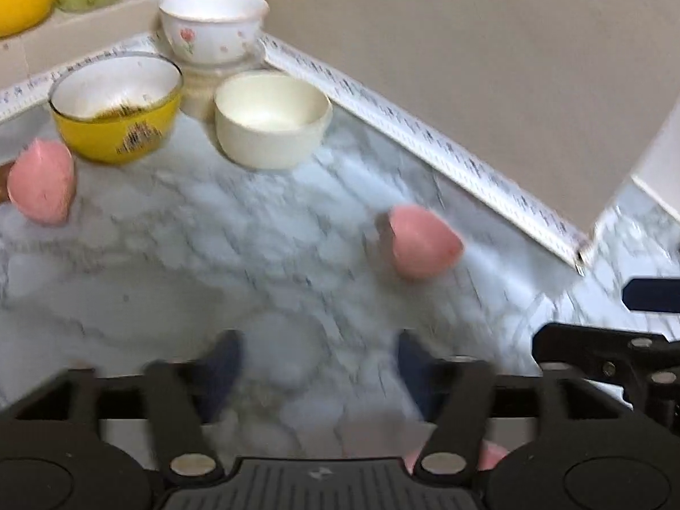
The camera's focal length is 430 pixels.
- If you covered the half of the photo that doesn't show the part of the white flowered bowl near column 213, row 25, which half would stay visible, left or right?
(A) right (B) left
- (B)
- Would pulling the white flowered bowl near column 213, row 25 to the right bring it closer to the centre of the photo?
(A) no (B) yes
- (B)
